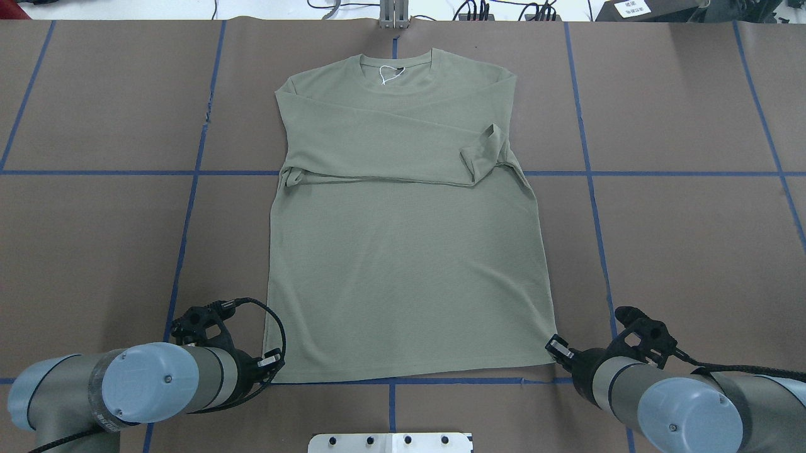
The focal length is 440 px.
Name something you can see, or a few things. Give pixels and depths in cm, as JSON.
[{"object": "olive green long-sleeve shirt", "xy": [433, 259], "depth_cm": 83.5}, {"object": "aluminium frame post", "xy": [393, 14], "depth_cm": 98.9}]
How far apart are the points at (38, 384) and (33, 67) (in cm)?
86.6
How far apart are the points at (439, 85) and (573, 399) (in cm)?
68.0
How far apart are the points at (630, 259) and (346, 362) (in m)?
0.564
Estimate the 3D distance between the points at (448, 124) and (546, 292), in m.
0.400
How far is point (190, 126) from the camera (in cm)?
93.5
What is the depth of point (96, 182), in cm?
88.7
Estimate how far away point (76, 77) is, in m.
0.978
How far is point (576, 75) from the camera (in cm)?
98.9
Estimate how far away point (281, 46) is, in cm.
101.5
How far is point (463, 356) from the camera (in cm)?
76.9
